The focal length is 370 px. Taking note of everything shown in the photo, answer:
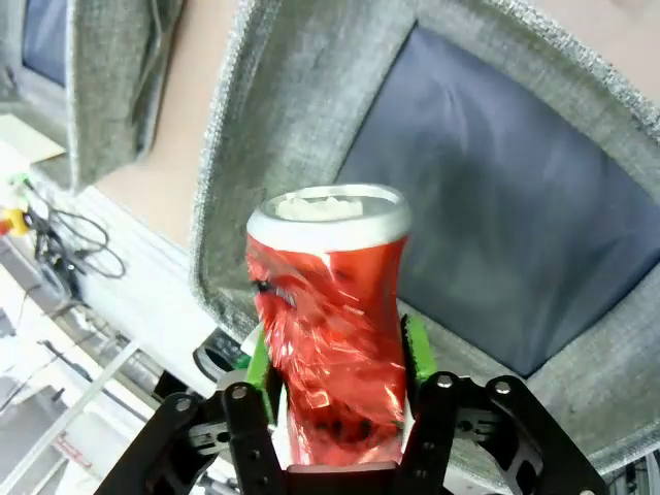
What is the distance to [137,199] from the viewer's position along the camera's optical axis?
0.326 metres

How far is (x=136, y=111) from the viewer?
0.241 metres

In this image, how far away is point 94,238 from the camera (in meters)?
0.635

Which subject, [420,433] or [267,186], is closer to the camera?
[420,433]

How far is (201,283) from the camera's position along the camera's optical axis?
22.2cm

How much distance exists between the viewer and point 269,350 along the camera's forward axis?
118 millimetres

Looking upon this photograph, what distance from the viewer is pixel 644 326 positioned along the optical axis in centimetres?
18.4

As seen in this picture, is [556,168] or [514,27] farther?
[556,168]

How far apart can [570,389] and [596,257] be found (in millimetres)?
105

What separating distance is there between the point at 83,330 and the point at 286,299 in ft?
3.012

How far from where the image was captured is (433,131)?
0.198 m

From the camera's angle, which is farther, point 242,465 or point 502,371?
point 502,371

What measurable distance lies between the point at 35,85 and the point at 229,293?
340 mm

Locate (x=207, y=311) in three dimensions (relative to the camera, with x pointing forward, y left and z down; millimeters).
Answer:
(227, 77, 36)

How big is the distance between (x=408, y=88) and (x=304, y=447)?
7.03 inches

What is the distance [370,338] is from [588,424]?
0.699 ft

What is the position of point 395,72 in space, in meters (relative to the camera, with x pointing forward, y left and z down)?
(0.186, -0.035, -0.099)

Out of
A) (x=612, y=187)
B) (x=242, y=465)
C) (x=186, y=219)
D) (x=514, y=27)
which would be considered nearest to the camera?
(x=242, y=465)

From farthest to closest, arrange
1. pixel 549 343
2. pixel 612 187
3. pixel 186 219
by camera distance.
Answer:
pixel 186 219 > pixel 549 343 > pixel 612 187

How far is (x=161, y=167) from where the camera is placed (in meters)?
0.294

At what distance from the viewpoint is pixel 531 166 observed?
0.608 feet

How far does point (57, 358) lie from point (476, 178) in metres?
1.072

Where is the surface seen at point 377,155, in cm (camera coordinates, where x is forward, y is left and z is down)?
(21.6, -2.8, -5.9)
